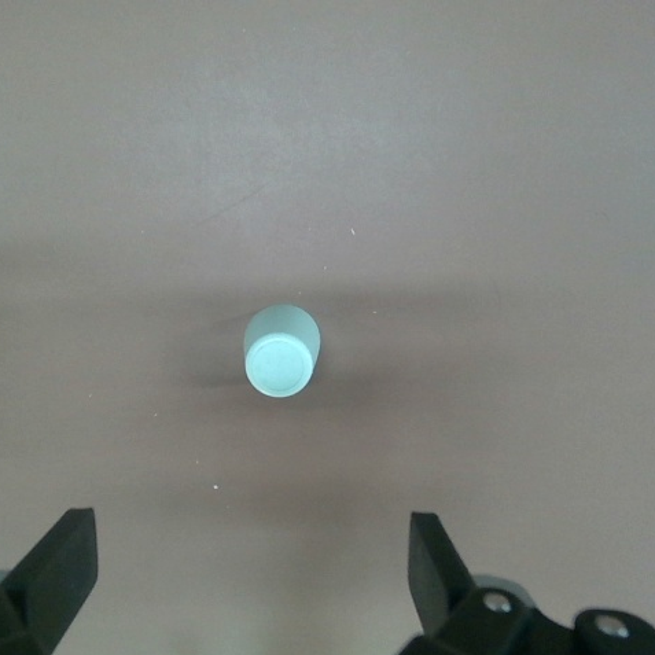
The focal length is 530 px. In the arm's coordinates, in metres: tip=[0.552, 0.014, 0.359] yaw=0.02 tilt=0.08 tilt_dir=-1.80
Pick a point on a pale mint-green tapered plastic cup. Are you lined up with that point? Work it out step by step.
Pale mint-green tapered plastic cup: at (282, 337)
Where the gripper would land: (283, 338)
Gap right in the picture: about -0.001 m
Gap up in the picture: about 0.001 m
Picture right, in the arm's axes = (cos(yaw), sin(yaw)) = (cos(0.02), sin(0.02)) = (1.000, 0.020)
Picture up, in the arm's axes = (-sin(yaw), cos(yaw)) = (-0.020, 1.000)
Move = gap right * picture right + gap up * picture up = -0.001 * (1.000, 0.020) + 0.001 * (-0.020, 1.000) = (-0.001, 0.001) m
New position = tip + move = (0.552, 0.014) + (-0.001, 0.001) = (0.551, 0.015) m
Distance to move = sqrt((-0.001)^2 + 0.001^2) = 0.001 m
Lined up (within 0.02 m)? 0.001 < 0.02, so yes
